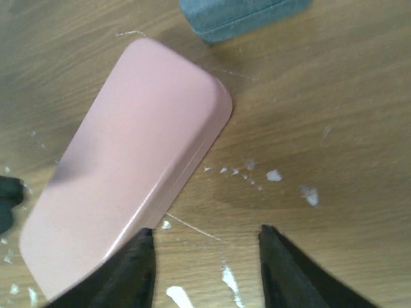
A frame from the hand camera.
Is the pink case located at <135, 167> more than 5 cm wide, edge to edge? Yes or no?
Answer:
yes
